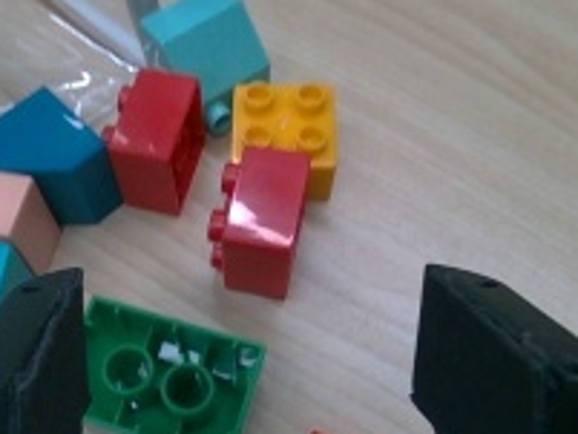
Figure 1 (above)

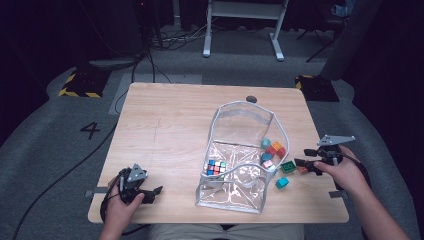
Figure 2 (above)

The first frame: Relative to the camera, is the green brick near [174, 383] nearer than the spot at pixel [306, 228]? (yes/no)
yes

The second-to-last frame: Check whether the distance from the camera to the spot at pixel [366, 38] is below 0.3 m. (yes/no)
yes

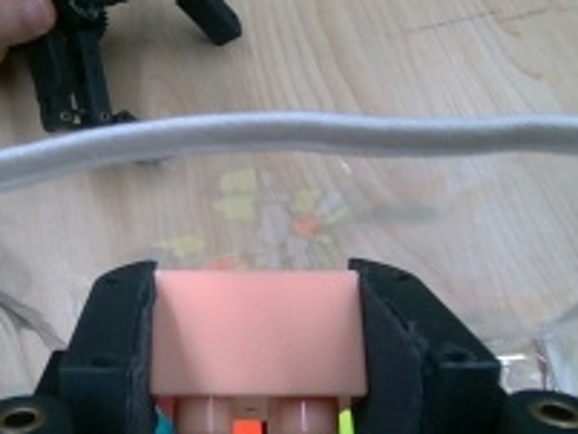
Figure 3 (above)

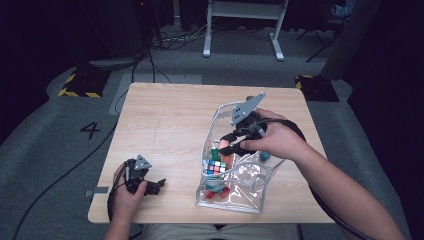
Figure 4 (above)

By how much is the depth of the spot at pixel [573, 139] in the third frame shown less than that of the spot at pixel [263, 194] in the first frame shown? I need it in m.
0.034 m

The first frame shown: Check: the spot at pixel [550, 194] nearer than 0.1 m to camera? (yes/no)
no

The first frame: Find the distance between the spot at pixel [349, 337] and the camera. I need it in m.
~0.183 m

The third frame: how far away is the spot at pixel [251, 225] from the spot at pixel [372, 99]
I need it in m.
~0.110 m

